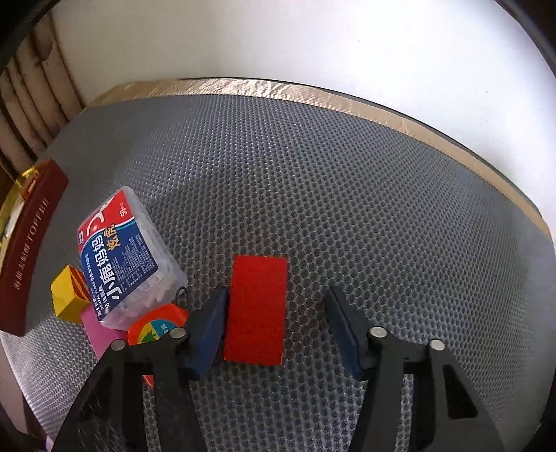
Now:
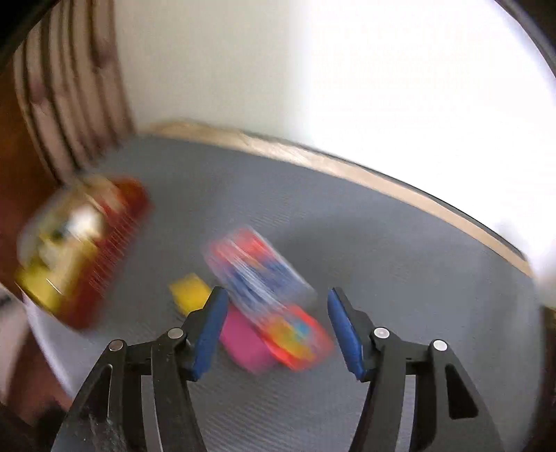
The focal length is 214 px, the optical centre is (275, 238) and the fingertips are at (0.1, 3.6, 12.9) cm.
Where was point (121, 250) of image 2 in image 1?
[40, 239]
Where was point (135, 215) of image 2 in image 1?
[51, 197]
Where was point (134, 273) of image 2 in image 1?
[46, 263]
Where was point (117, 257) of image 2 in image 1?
[36, 247]
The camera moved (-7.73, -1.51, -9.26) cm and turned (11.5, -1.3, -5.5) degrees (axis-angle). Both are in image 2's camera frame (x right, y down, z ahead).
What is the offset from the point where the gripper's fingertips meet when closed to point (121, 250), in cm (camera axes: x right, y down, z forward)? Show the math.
Match in image 1: (40, 239)
Lens distortion: too large to triangulate
Estimated depth ≈ 23.3 cm
Right of the camera ≈ -20.7 cm
Down from the camera ≈ 1.6 cm
Offset = (right, down, depth) - fingertips = (-20.7, 1.6, 23.3) - (0.1, 3.6, 12.9) = (-20.8, -2.0, 10.4) cm
Between the fingers? no
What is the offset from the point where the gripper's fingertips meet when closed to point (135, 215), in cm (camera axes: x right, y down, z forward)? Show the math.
Match in image 1: (51, 197)
Lens distortion: too large to triangulate
Estimated depth ≈ 25.6 cm
Right of the camera ≈ -20.0 cm
Down from the camera ≈ -3.3 cm
Offset = (right, down, depth) - fingertips = (-20.0, -3.3, 25.6) - (0.1, 3.6, 12.9) = (-20.1, -6.9, 12.7) cm
Between the fingers? no
